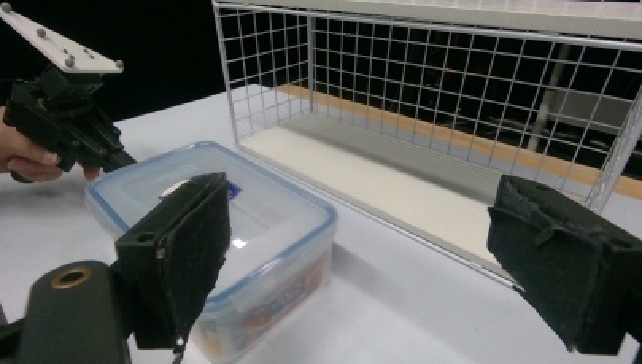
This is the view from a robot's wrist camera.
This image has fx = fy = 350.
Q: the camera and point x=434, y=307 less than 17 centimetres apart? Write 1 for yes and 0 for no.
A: 0
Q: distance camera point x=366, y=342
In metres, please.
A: From where the picture was taken, point x=366, y=342 is about 0.24 metres away.
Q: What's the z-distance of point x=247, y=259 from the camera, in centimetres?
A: In camera coordinates, point x=247, y=259 has a depth of 21 centimetres.
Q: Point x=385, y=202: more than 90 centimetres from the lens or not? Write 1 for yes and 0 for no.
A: 0
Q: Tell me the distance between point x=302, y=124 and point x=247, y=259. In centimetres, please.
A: Between point x=302, y=124 and point x=247, y=259, the distance is 35 centimetres.
